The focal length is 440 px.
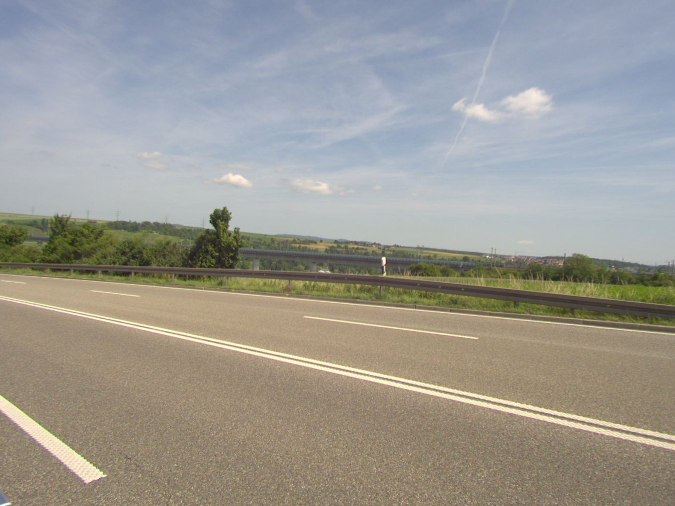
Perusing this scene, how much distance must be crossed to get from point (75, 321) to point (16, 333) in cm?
158

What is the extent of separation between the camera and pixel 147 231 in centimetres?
2931

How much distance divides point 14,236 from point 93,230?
60.3ft

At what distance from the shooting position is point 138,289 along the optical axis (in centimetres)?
2032

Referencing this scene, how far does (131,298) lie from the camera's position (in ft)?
50.0

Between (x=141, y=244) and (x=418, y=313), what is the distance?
23.8 meters

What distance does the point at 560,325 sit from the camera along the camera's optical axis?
9588 mm

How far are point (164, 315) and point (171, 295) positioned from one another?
19.5ft

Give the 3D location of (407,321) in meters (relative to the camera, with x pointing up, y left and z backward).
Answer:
(-1.48, -1.54, -9.98)

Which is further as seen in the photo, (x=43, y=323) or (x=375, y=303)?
(x=375, y=303)

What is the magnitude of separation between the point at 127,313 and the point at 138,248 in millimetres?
19008

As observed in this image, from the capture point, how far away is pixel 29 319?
403 inches

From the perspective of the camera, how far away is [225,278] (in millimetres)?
18749

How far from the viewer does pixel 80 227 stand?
3484cm

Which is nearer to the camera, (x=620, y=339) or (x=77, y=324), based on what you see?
(x=620, y=339)

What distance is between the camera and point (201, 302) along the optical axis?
14.2m

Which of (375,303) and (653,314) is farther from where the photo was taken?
(375,303)

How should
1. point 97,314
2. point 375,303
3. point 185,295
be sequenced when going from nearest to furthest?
point 97,314, point 375,303, point 185,295

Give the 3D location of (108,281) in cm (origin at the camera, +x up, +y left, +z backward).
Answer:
(-157, 1296, -2449)

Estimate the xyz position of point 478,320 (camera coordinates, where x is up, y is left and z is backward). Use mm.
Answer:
(-1488, -3206, -10303)

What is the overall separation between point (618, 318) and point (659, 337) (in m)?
1.57

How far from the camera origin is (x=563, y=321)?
9.96m

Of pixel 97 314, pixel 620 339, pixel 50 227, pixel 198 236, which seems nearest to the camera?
pixel 620 339
